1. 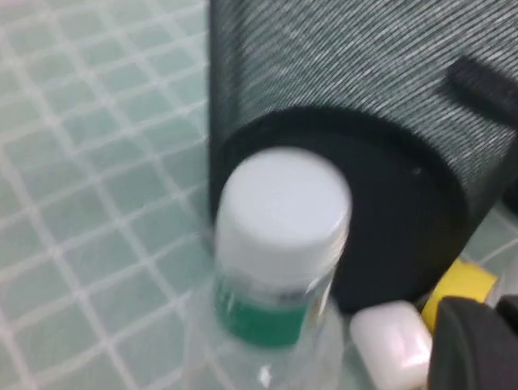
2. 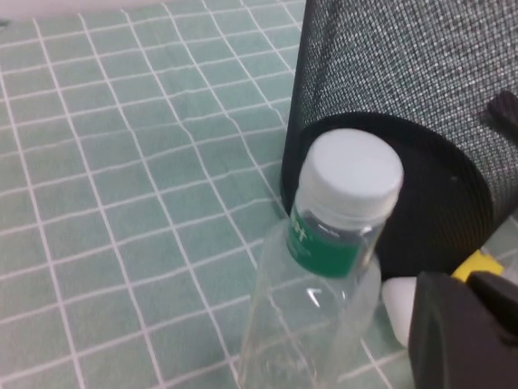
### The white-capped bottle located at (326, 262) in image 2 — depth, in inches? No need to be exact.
Roughly 10 in.

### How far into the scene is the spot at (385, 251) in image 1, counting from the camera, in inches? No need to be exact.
Roughly 15 in.

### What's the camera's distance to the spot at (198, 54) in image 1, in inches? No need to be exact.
Roughly 23 in.

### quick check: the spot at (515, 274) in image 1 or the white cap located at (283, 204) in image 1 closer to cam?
The white cap located at (283, 204) in image 1.

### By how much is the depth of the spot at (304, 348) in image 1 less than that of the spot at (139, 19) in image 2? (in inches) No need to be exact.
15 in.

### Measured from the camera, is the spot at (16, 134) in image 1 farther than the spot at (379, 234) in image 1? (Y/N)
Y.

